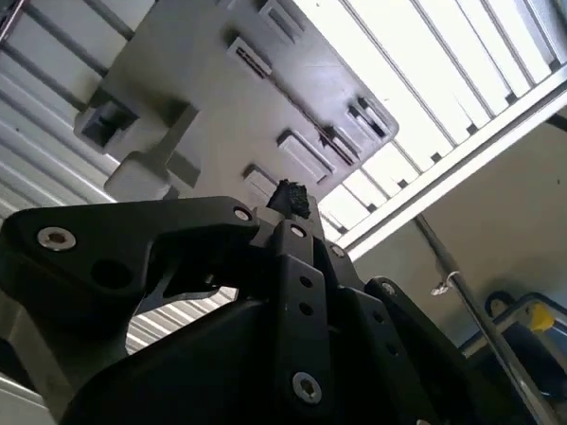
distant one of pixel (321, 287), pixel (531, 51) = pixel (531, 51)
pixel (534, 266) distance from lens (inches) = 58.5
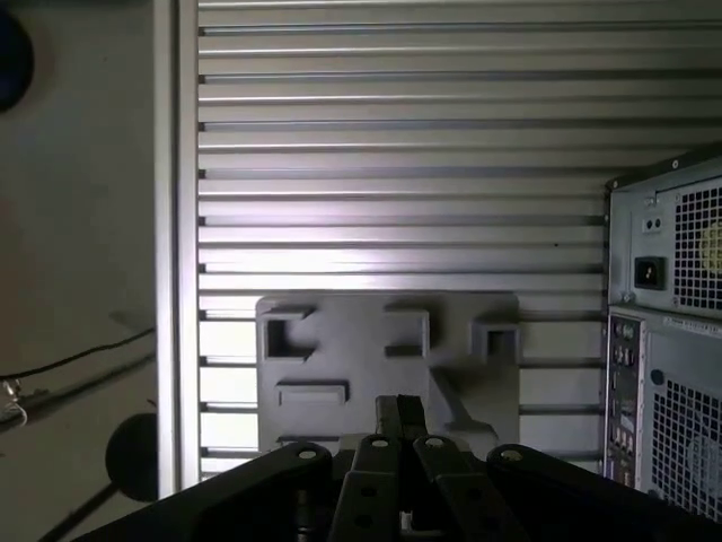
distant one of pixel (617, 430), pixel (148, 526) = pixel (617, 430)
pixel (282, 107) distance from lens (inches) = 14.6
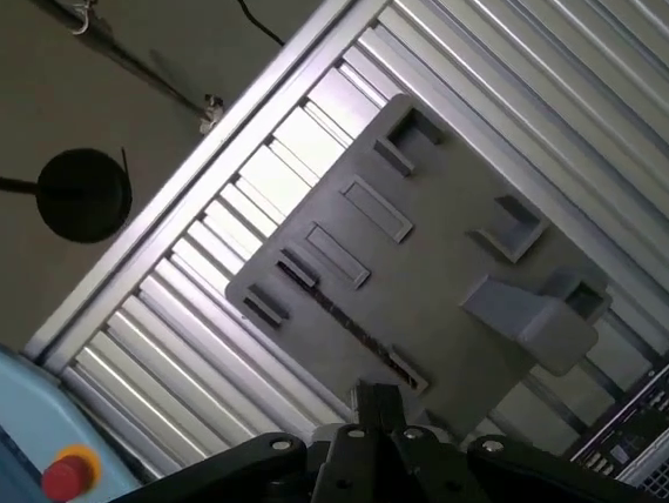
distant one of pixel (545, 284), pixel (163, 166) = pixel (163, 166)
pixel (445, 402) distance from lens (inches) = 14.0
